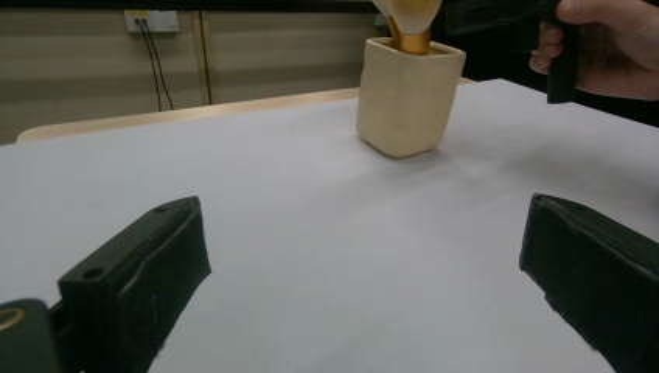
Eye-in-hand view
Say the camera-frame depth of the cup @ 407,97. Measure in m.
0.320 m

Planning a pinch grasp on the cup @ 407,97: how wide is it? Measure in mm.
99 mm

